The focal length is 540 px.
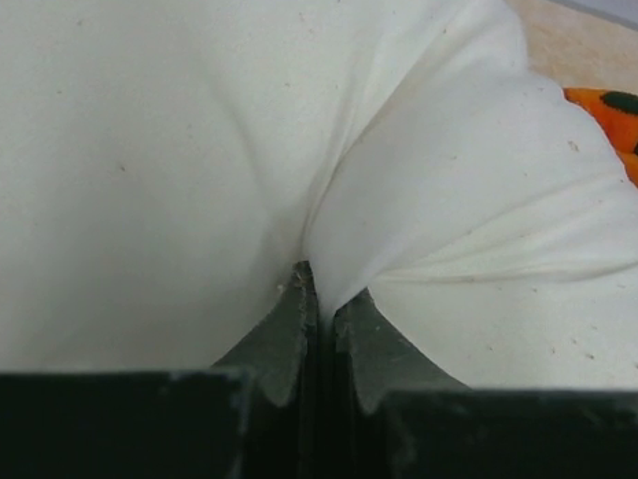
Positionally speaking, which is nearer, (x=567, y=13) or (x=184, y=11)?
(x=184, y=11)

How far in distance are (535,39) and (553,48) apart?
1.9 centimetres

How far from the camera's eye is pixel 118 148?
0.17 m

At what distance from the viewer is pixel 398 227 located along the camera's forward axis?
0.480 ft

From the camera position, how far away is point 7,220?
0.530 ft

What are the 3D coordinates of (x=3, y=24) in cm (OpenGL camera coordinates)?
(-10.2, 7.0, -17.0)

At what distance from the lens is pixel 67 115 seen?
0.553ft

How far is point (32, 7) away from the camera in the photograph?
0.565ft

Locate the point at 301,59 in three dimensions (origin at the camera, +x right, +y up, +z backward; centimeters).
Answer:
(-0.6, 5.7, -16.8)

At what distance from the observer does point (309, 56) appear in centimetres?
16.8

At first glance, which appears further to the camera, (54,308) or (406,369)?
(54,308)

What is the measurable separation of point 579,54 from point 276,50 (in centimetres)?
44.2

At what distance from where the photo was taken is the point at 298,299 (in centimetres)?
11.5

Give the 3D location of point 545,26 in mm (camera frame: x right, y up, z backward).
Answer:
(218, 205, -500)

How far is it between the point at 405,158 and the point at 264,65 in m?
0.05

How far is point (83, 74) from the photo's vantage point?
17.1 centimetres

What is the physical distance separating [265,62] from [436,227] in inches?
2.96

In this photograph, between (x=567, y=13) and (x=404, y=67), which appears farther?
(x=567, y=13)

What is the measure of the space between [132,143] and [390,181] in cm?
8.2

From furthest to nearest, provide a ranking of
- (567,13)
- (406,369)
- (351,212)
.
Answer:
(567,13) → (351,212) → (406,369)

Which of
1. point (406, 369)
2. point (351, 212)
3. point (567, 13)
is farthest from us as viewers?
point (567, 13)

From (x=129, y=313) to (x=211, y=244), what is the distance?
0.03m

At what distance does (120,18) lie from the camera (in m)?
0.17
